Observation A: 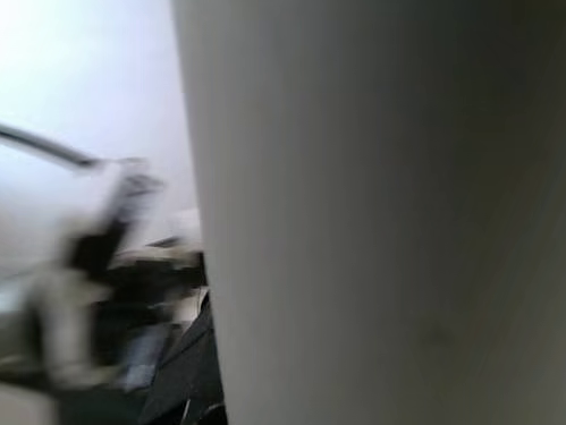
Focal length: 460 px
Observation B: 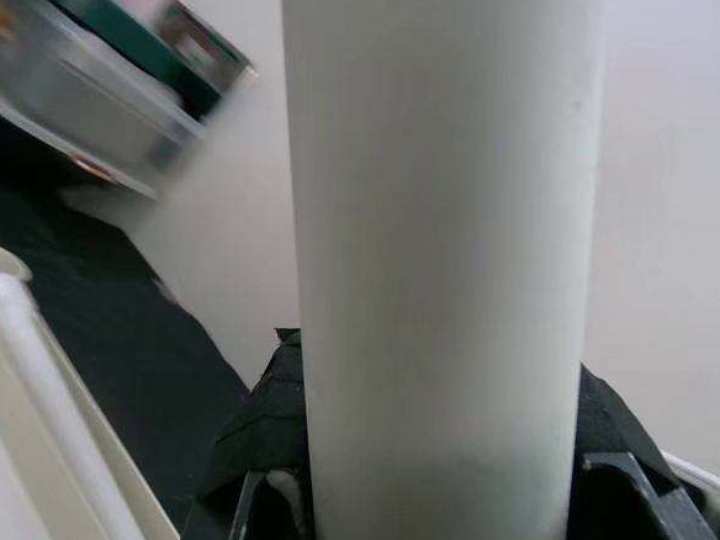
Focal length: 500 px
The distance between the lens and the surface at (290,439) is 6 cm.
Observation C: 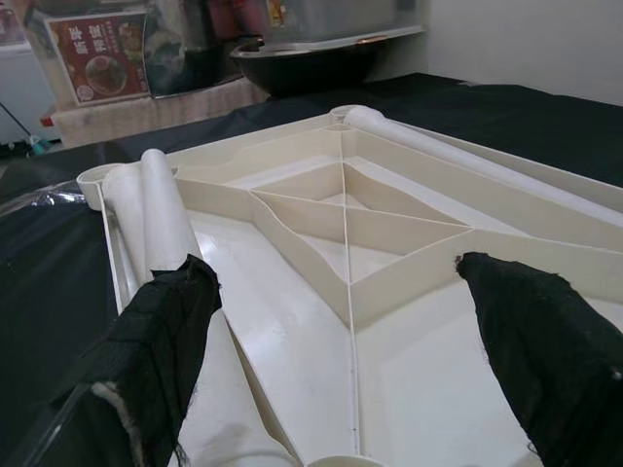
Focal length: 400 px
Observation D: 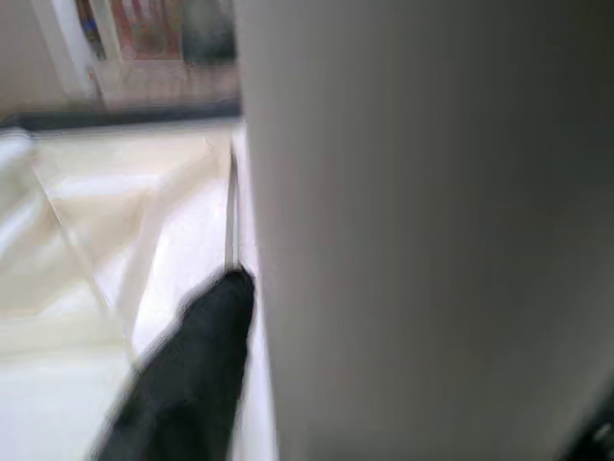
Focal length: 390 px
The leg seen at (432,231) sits 5 cm from the camera.
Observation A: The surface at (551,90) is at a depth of 4 cm.
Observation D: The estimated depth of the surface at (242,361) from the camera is 7 cm.
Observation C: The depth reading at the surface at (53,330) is 27 cm.
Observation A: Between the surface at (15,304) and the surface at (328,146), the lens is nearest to the surface at (328,146).
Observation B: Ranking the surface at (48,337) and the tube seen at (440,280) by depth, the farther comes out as the surface at (48,337).
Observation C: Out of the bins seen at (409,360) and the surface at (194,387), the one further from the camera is the bins seen at (409,360).
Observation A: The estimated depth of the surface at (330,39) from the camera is 4 cm.
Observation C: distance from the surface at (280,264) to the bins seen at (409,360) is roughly 12 cm
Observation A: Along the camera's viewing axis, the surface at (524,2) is 4 cm out.
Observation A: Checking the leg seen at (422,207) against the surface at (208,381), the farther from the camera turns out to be the surface at (208,381).
